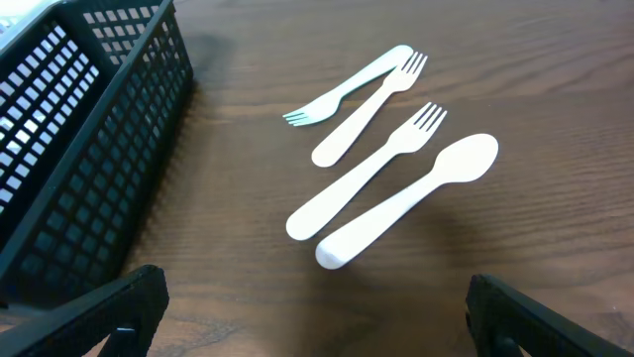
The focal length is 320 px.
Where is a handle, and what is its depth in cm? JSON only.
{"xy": [307, 221], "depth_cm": 23.0}
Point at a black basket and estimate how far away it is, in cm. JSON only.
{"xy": [95, 65], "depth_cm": 34.1}
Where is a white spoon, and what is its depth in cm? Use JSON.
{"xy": [466, 159], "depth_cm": 24.7}
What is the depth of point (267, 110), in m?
0.307
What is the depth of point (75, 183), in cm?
17.9
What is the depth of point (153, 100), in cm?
26.5
